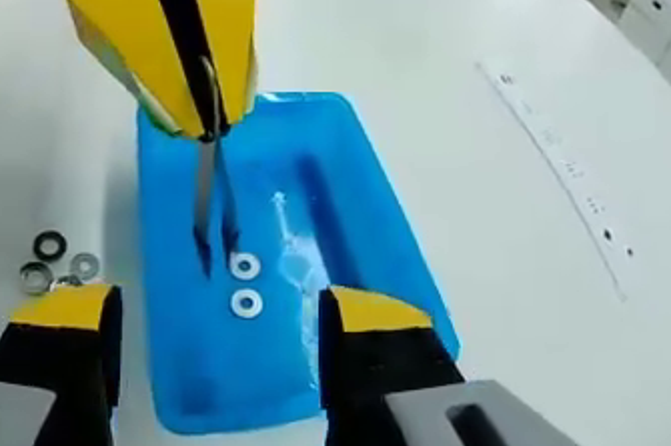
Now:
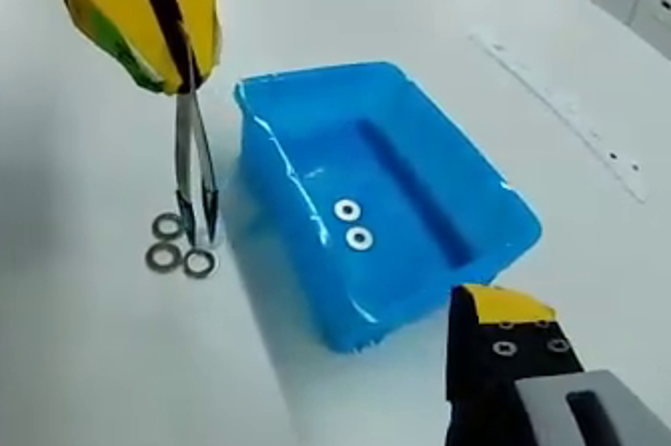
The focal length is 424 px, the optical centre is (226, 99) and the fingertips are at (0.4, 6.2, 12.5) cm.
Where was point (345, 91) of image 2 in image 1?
[294, 120]
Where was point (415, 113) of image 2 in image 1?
[358, 163]
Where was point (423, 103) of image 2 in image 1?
[368, 154]
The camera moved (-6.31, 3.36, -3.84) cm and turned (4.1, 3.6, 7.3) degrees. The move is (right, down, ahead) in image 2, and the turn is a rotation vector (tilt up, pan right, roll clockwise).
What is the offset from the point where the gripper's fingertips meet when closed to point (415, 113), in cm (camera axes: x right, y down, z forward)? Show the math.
Match in image 1: (358, 163)
Lens distortion: too large to triangulate
Depth by eye ≈ 26.3 cm
Right of the camera ≈ 12.7 cm
Down from the camera ≈ 0.9 cm
Offset = (right, down, depth) - fingertips = (12.7, 0.9, 26.3) - (0.4, 6.2, 12.5) = (12.3, -5.3, 13.8) cm
Would closing now pinch that exact spot? no
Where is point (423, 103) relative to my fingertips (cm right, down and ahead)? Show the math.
Match in image 1: (368, 154)
Lens distortion: too large to triangulate
Depth by eye ≈ 25.6 cm
Right of the camera ≈ 12.9 cm
Down from the camera ≈ 0.2 cm
Offset = (right, down, depth) - fingertips = (12.9, 0.2, 25.6) - (0.4, 6.2, 12.5) = (12.5, -6.0, 13.1) cm
Would closing now pinch that exact spot? no
